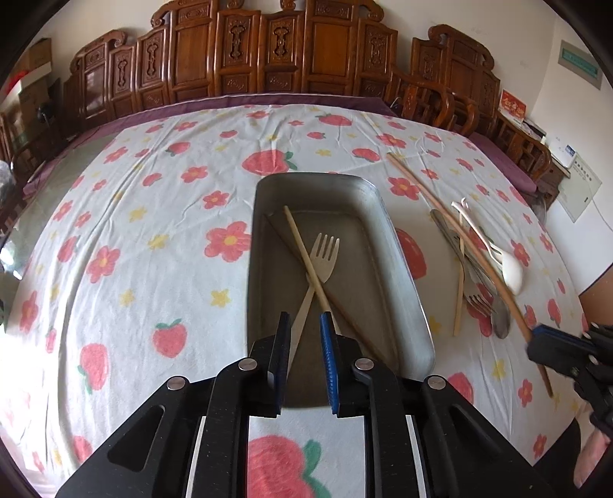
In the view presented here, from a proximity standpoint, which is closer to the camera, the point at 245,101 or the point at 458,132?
the point at 458,132

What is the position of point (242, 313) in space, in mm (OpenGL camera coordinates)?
(-56, -46, -197)

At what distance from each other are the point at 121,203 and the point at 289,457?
15.08 inches

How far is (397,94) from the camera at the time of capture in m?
0.883

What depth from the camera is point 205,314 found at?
193 mm

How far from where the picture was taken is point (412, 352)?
161 mm

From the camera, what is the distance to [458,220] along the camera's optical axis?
0.301 m

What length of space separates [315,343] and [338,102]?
1.047m

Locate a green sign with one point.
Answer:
(579, 63)

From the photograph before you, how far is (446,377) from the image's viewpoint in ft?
0.562

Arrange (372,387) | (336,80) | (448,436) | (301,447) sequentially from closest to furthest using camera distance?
(448,436) < (372,387) < (301,447) < (336,80)

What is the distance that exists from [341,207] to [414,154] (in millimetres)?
271

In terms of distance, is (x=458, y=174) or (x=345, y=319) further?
(x=458, y=174)

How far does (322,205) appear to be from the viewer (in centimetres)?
26.7

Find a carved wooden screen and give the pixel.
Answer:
(268, 50)

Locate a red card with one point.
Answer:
(512, 107)

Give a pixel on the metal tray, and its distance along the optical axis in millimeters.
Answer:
(399,268), 186 millimeters

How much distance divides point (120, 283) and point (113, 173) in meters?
0.284

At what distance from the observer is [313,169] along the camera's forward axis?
33.2 cm

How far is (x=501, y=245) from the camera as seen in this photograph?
283 millimetres

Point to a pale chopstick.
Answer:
[303,253]

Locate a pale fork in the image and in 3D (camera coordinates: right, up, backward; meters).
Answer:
(324, 261), at (0.017, 0.000, -0.223)

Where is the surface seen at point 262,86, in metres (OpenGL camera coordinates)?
(-0.221, 0.873, -0.931)
